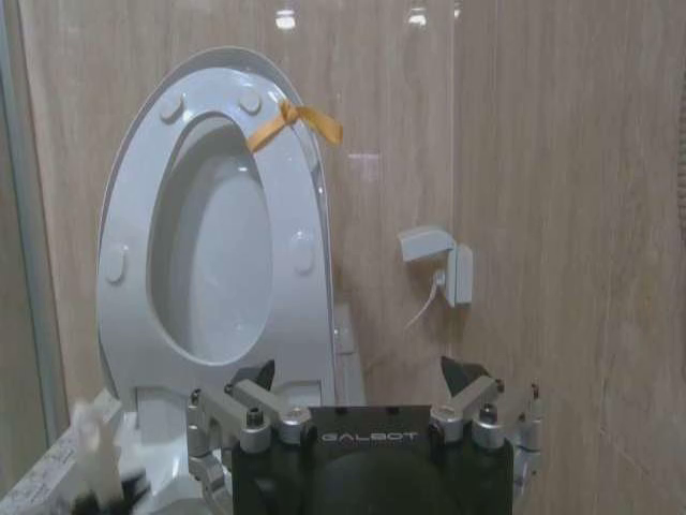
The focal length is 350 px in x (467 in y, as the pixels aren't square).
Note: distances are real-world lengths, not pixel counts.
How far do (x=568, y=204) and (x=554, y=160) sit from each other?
5.5cm

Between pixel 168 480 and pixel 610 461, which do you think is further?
pixel 168 480

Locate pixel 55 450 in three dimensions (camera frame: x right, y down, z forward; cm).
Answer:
(-47.7, 23.6, 56.4)

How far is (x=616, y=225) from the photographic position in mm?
346

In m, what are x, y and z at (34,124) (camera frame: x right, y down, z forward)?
(-0.823, -0.267, 0.914)

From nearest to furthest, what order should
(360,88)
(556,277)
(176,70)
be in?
(556,277) → (176,70) → (360,88)

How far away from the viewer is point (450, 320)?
95.3 centimetres

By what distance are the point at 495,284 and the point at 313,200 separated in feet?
1.205

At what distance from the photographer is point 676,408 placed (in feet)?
0.933

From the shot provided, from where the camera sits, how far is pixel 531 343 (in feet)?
1.701

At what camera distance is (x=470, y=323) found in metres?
0.800

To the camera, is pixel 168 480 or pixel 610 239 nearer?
pixel 610 239

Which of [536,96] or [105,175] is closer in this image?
[536,96]

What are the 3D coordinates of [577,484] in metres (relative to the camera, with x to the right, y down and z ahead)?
(0.283, 0.205, 0.413)

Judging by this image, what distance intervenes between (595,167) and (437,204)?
55.8 cm

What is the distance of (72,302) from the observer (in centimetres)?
95.5

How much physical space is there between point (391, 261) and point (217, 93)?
0.555 metres

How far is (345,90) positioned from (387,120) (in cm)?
12.3

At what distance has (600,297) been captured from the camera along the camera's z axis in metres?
0.369

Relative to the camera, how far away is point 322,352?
551 millimetres

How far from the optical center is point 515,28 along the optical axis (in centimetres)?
55.7

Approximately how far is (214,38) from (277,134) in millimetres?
469

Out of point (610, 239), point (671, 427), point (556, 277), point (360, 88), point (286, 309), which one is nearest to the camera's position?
point (671, 427)
